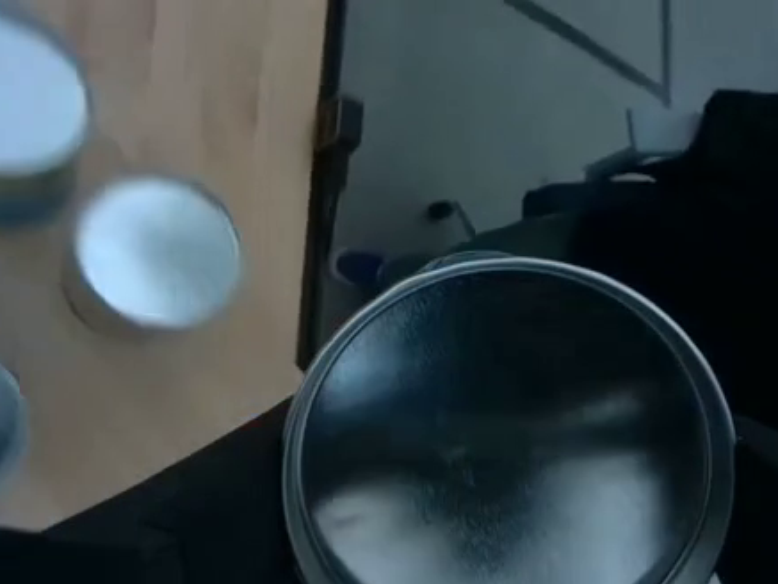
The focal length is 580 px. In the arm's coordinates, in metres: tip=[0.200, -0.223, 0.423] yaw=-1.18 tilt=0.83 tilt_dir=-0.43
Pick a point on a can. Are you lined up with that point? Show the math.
Can: pixel (155, 266)
Spot straight below the gripper: (503, 426)
Offset right in the picture: about -0.028 m
Offset up in the picture: about 0.070 m
Picture right, in the arm's axes = (cos(yaw), sin(yaw)) = (cos(-1.18), sin(-1.18)) = (0.381, -0.925)
Picture up, in the arm's axes = (-sin(yaw), cos(yaw)) = (0.925, 0.381)
Move = offset right * picture right + offset up * picture up = -0.028 * (0.381, -0.925) + 0.070 * (0.925, 0.381) = (0.054, 0.053) m
Goal = tip + move = (0.200, -0.223) + (0.054, 0.053) = (0.254, -0.170) m
Distance to move = sqrt(0.054^2 + 0.053^2) = 0.076 m
Lined up (within 0.02 m)? 0.076 >= 0.02, so no
